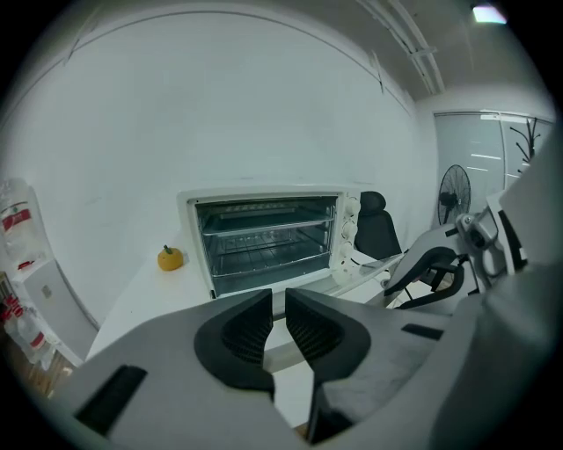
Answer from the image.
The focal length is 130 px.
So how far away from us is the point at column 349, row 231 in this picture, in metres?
0.329 m

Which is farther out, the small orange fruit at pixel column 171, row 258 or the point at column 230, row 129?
the point at column 230, row 129

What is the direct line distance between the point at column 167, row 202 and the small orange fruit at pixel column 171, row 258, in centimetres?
22.3 cm

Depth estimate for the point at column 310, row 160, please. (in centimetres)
63.9 cm

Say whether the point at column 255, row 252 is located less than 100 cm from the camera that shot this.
yes

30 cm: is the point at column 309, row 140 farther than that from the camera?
yes

